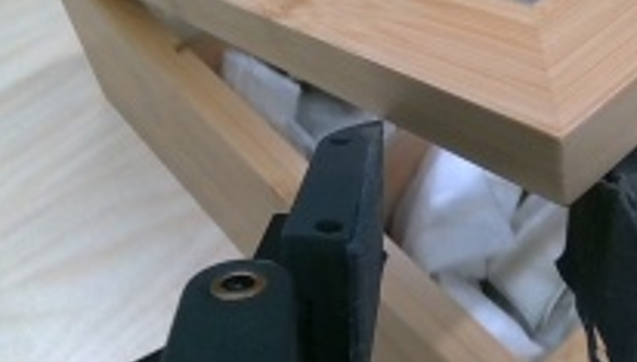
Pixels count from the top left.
From the camera, how far is the point at (422, 13)?
(A) 9cm
(B) 14cm
=> A
From this vantage point, how far off is the point at (623, 286)?
(A) 15cm
(B) 64cm
(C) 31cm
(D) 7cm
=> D
Say which is more distant from the camera: the point at (350, 44) or the point at (406, 341).
(A) the point at (406, 341)
(B) the point at (350, 44)
=> A
What's the distance to the point at (320, 292) from the camera position?
(A) 14cm
(B) 2cm
(C) 8cm
(D) 4cm
=> C
How far away from the viewer does the point at (551, 60) sit?
(A) 17cm
(B) 8cm
(C) 81cm
(D) 37cm
=> B
Could you work out the distance between the point at (320, 292) and the point at (551, 60)?
(A) 4cm
(B) 2cm
=> A
The point at (112, 143): more than 62cm from the lens or not?
(A) No
(B) Yes
=> A
